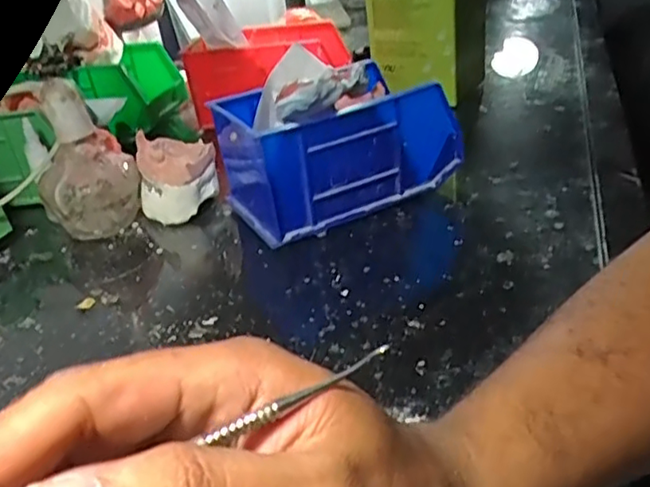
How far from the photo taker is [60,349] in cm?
38.2

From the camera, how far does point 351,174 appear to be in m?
0.466

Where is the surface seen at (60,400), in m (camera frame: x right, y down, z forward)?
(-0.058, 0.035, 0.139)

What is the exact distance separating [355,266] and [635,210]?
0.681 ft

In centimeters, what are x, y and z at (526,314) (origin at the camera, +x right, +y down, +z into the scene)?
(11.4, 4.1, 35.9)

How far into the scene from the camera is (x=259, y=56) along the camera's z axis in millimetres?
656

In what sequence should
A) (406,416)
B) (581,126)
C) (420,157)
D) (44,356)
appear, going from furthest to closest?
(581,126), (420,157), (44,356), (406,416)

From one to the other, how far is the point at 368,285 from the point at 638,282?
0.587 ft

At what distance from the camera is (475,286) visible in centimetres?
38.8

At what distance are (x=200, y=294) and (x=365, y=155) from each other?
0.156 meters

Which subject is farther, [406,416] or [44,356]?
[44,356]

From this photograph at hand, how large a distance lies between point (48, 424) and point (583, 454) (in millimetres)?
159

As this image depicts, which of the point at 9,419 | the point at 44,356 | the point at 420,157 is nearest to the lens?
the point at 9,419

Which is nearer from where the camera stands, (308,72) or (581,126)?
(308,72)

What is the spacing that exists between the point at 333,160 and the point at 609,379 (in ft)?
0.898

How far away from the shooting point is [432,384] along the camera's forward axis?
1.050 feet

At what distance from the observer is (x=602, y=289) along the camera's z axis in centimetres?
26.4

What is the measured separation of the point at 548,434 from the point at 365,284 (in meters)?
0.214

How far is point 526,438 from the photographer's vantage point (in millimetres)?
197

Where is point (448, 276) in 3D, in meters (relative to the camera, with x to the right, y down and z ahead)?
(0.079, 0.021, 0.401)

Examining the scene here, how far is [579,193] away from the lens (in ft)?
1.538

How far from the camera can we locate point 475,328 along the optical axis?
0.352 metres

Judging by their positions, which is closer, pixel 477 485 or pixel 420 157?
pixel 477 485
